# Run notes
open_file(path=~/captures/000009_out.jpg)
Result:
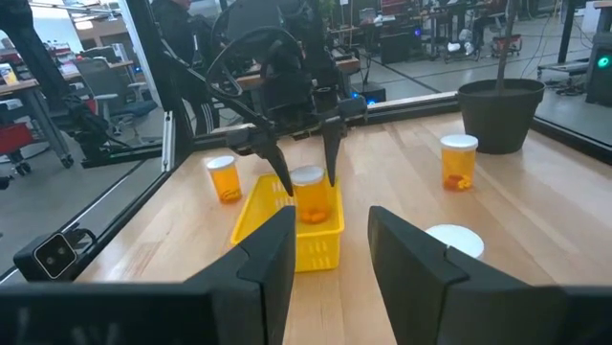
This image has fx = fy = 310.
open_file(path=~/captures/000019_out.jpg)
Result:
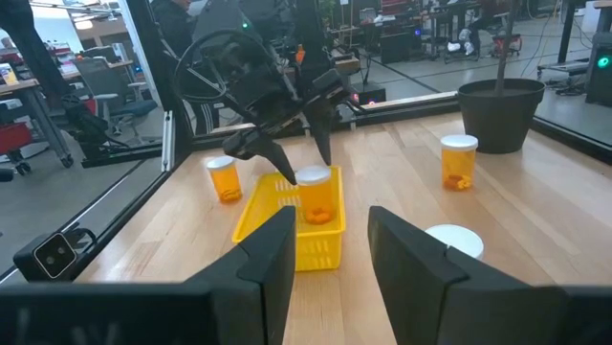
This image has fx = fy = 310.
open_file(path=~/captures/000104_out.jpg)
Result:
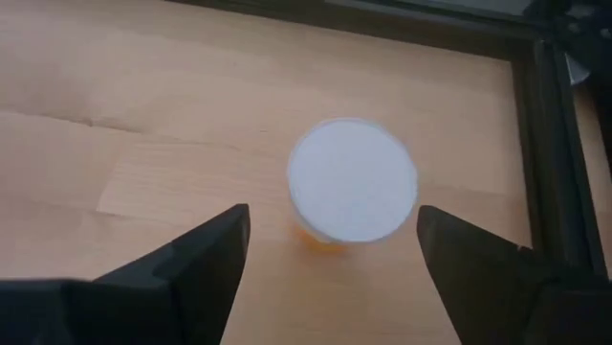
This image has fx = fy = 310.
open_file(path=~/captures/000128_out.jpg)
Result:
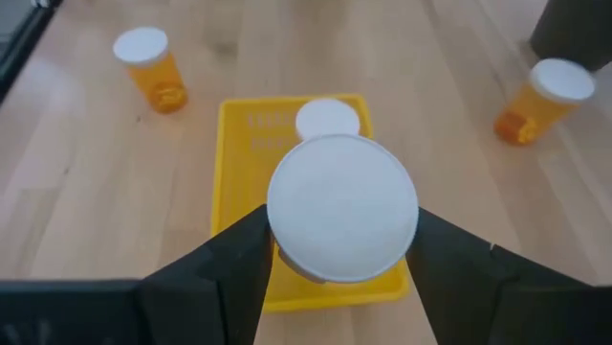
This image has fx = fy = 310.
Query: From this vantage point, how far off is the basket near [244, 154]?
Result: 26 cm
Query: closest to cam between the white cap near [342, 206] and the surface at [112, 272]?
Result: the white cap near [342, 206]
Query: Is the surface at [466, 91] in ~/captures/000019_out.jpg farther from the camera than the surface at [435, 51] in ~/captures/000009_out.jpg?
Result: nope
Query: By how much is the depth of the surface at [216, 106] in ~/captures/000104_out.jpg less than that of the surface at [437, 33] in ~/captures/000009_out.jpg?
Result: 389 cm
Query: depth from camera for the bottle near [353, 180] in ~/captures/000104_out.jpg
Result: 11 cm
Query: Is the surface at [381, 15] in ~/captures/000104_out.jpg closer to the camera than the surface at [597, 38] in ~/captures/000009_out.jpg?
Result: yep
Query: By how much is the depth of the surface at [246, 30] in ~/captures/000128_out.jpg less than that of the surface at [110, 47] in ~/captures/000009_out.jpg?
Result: 327 cm
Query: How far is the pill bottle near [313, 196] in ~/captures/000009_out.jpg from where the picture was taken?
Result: 39 cm
